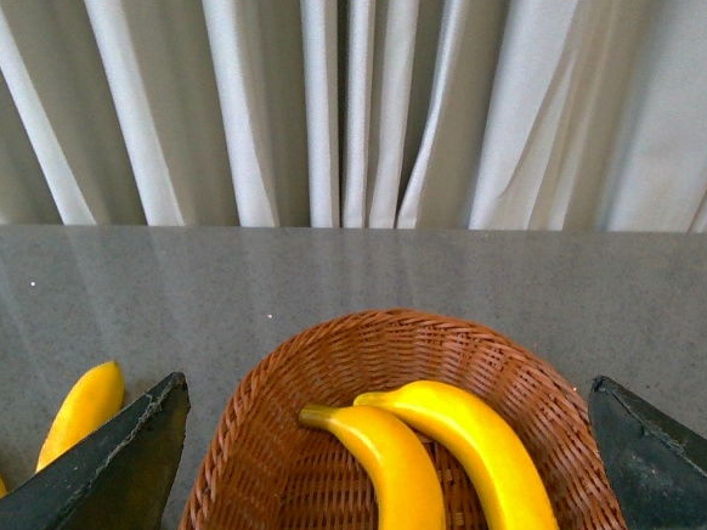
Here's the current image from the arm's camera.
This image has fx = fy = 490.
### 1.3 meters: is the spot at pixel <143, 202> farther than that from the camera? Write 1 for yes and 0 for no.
0

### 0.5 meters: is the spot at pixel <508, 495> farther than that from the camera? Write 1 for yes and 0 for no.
0

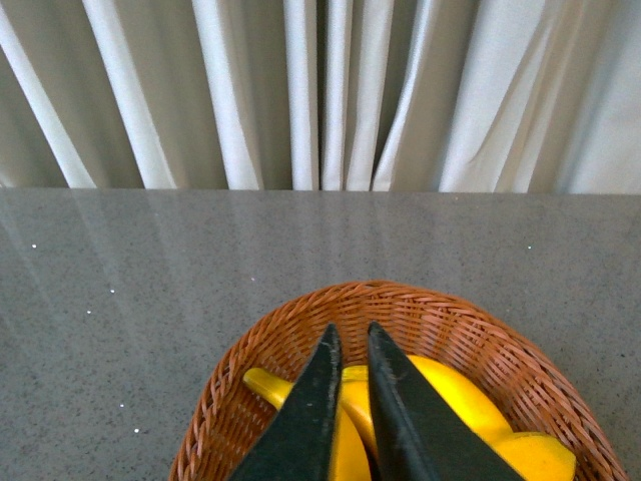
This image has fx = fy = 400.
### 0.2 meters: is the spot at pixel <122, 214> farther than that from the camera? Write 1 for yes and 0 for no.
1

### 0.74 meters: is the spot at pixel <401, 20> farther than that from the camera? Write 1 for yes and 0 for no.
0

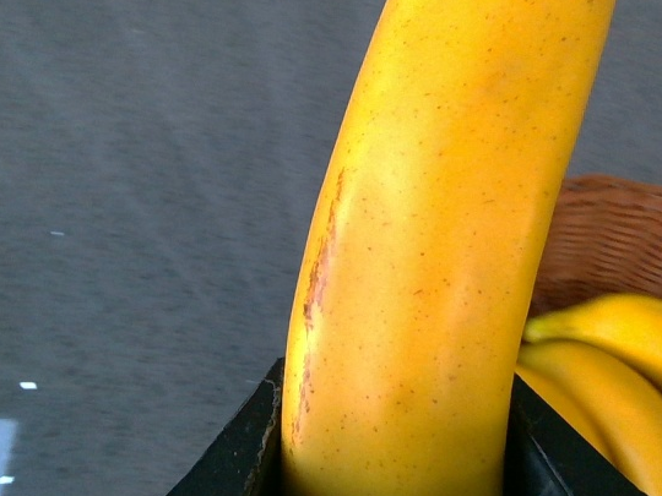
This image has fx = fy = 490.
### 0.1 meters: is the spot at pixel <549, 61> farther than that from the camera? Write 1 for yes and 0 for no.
0

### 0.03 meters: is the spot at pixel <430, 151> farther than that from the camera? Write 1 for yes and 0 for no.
1

